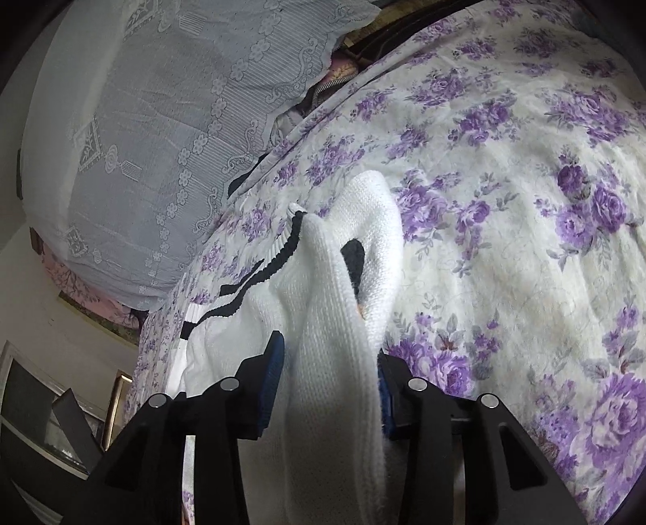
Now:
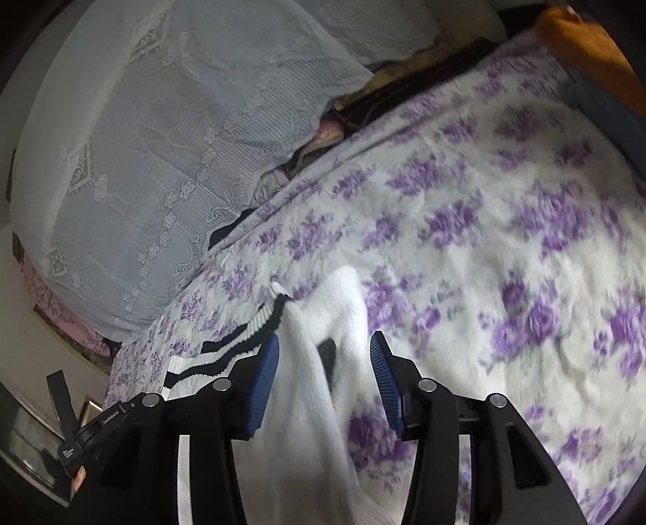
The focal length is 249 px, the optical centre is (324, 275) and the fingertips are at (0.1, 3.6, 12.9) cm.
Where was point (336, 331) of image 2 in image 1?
[365, 235]
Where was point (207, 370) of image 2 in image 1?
[223, 311]
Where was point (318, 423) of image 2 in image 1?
[338, 339]
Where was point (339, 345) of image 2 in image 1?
[368, 249]
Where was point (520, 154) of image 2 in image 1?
[545, 65]
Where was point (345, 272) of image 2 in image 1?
[371, 175]
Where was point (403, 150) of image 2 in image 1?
[422, 69]
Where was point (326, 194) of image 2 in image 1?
[344, 119]
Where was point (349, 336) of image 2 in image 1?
[380, 239]
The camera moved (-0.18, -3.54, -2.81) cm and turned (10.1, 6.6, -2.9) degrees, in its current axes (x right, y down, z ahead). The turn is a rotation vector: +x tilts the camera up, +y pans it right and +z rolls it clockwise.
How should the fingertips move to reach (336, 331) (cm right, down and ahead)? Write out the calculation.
In image 1: (365, 235)
Lens distortion: small
With the camera's turn undone = (365, 235) rotated by (-10.1, -6.6, 2.9) degrees = (336, 281)
Shift in y = 281 - 331 = -50 px
Pixels from centre = 281 - 275 = 6 px
Depth = (focal length · move down - pixels from centre · move ahead) / shift = (249 · (-3.54) - 6 · (-2.81)) / (-50) = (-881.46 - (-16.86)) / (-50) = -864.6 / (-50) = 17.3 cm
Right of the camera = (x - centre x) · depth / focal length = (336 - 324) · 17.3 / 249 = 0.8 cm
Down from the camera = (y - centre y) · depth / focal length = (331 - 275) · 17.3 / 249 = 3.9 cm
Offset = (right, down, depth) - fingertips = (0.8, 3.9, 17.3) - (0.1, 3.6, 12.9) = (0.7, 0.3, 4.4) cm
Between the fingers? no
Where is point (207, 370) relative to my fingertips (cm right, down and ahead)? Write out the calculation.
In image 1: (223, 311)
Lens distortion: too large to triangulate
Depth by eye ≈ 24.1 cm
Right of the camera ≈ -13.1 cm
Down from the camera ≈ 10.6 cm
Offset = (right, down, depth) - fingertips = (-13.1, 10.6, 24.1) - (0.1, 3.6, 12.9) = (-13.2, 7.0, 11.2) cm
Between the fingers? no
